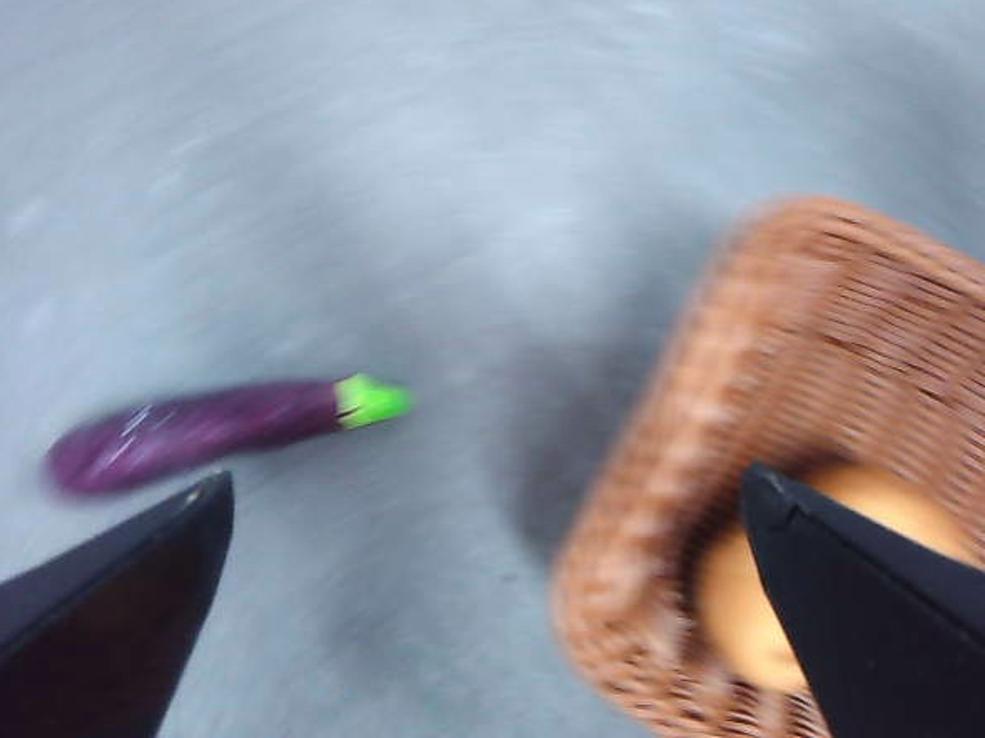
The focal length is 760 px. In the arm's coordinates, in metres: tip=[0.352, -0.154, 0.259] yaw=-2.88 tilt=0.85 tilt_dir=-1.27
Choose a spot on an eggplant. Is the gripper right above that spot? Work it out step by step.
Eggplant: pixel (212, 434)
Going straight down, the gripper lands at: (515, 649)
Gap right in the image ~ -0.143 m
Gap up in the image ~ 0.093 m
Image right, in the arm's axes = (cos(yaw), sin(yaw)) = (cos(-2.88), sin(-2.88)) = (-0.966, -0.259)
Image up, in the arm's axes = (-sin(yaw), cos(yaw)) = (0.259, -0.966)
Move = gap right * image right + gap up * image up = -0.143 * (-0.966, -0.259) + 0.093 * (0.259, -0.966) = (0.162, -0.053) m
Target = tip + move = (0.352, -0.154) + (0.162, -0.053) = (0.514, -0.207) m
Distance to move = sqrt(0.162**2 + (-0.053)**2) = 0.170 m
Lined up (within 0.02 m)? 0.170 >= 0.02, so no
